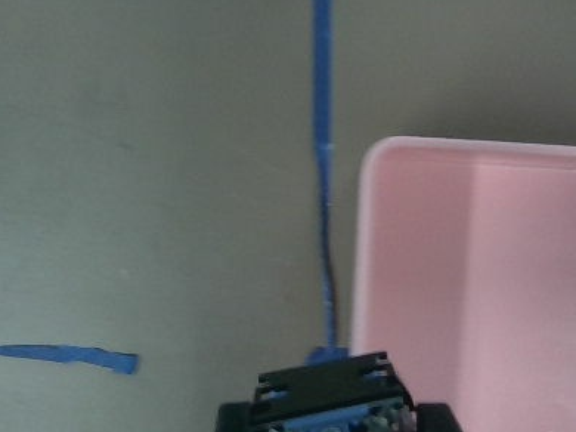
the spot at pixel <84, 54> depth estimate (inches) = 14.4
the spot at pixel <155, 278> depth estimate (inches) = 14.9
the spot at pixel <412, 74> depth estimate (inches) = 14.3
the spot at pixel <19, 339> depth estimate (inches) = 15.1
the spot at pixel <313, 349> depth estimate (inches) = 15.0
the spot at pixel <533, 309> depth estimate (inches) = 14.8
